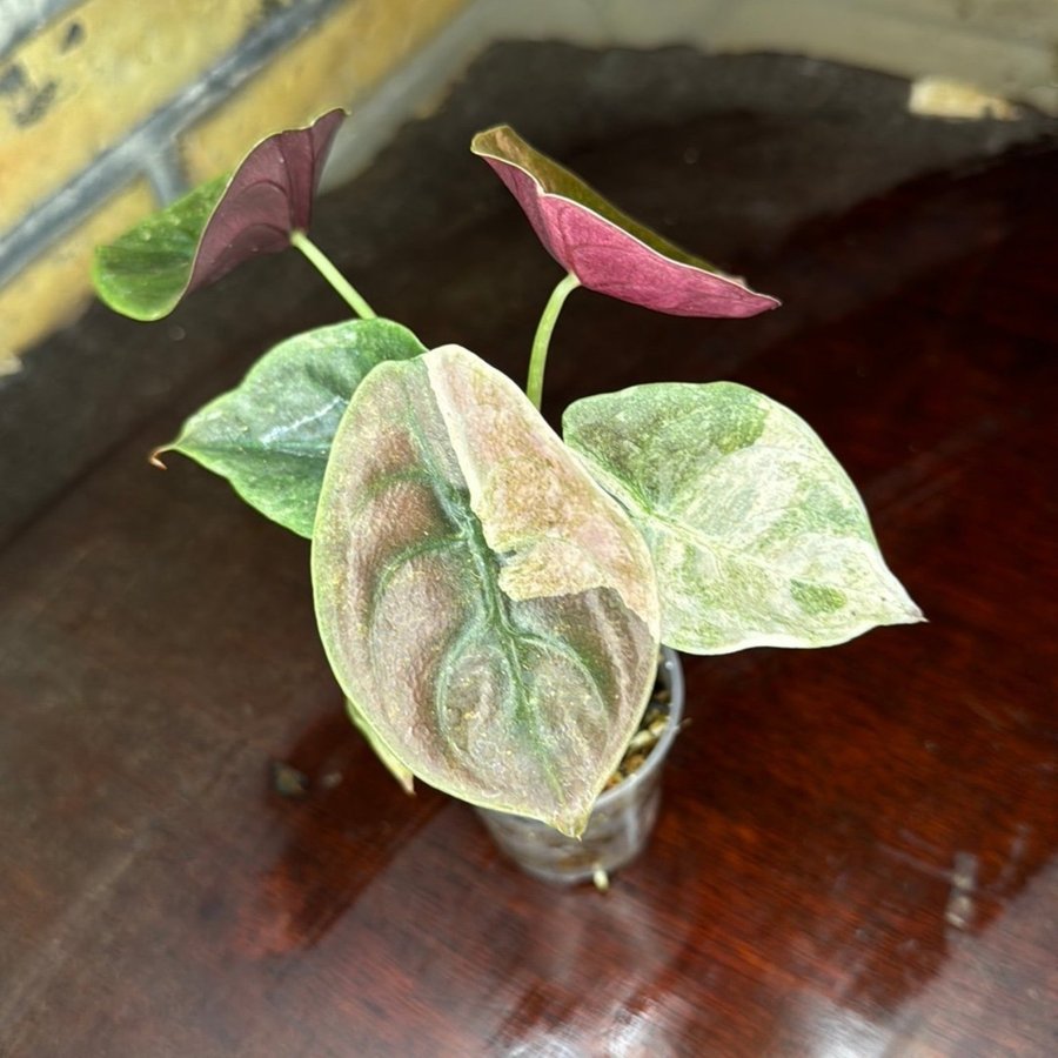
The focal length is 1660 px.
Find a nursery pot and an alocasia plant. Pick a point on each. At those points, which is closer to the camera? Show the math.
Nursery pot: at (607, 816), depth ≈ 47.7 cm
Alocasia plant: at (506, 506), depth ≈ 36.6 cm
Compare the depths: 36.6 < 47.7
Answer: alocasia plant
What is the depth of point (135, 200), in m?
0.668
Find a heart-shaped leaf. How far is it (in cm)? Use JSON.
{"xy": [482, 593], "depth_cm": 39.0}
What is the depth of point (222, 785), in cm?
54.6
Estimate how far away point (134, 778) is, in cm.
54.9
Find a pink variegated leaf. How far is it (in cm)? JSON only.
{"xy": [609, 239], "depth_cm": 36.4}
